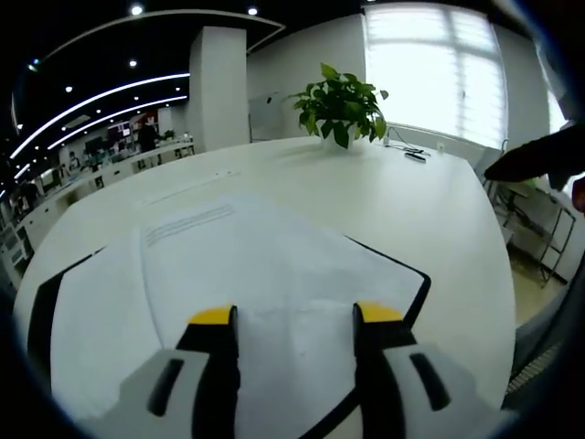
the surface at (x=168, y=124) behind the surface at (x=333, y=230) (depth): 4.54 m
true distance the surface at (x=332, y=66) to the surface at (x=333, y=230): 2.76 m
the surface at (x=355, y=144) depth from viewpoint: 0.96 m
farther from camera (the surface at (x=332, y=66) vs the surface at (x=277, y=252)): The surface at (x=332, y=66)
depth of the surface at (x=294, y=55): 2.24 m
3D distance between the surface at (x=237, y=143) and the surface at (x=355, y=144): 2.21 m
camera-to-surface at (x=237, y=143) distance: 2.67 m
